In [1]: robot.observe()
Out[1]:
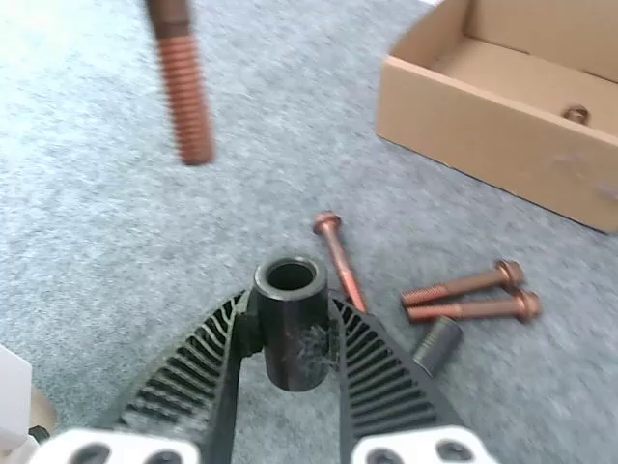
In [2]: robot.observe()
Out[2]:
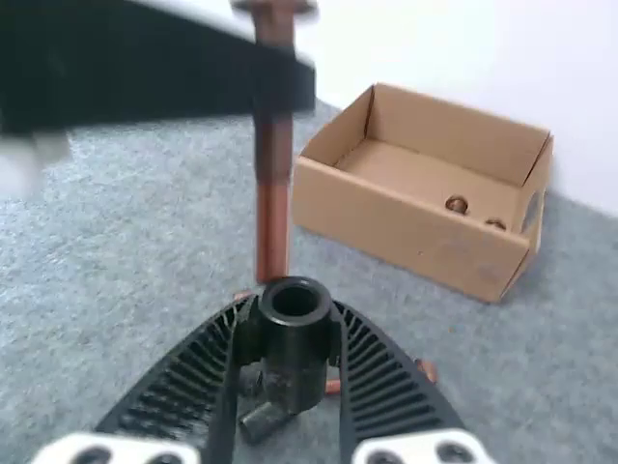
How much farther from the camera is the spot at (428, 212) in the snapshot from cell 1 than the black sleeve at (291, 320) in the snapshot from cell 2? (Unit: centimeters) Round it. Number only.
20
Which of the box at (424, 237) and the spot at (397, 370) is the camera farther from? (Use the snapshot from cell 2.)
box at (424, 237)
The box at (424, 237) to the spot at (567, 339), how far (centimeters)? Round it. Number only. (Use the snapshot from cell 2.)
13
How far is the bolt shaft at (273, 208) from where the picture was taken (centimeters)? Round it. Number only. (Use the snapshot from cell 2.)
11
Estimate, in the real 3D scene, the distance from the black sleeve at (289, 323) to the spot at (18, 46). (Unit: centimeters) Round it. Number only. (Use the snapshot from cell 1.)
49
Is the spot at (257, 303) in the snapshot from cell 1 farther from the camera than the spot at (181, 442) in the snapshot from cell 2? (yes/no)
yes
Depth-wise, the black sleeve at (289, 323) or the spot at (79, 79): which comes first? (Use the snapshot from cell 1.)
black sleeve at (289, 323)
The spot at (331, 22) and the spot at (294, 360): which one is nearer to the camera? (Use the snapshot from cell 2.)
spot at (294, 360)
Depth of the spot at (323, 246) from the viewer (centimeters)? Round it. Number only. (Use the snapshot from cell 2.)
37
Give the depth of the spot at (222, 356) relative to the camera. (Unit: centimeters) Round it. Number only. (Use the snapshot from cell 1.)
10
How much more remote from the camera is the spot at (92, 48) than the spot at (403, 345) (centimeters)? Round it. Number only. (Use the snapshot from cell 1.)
19
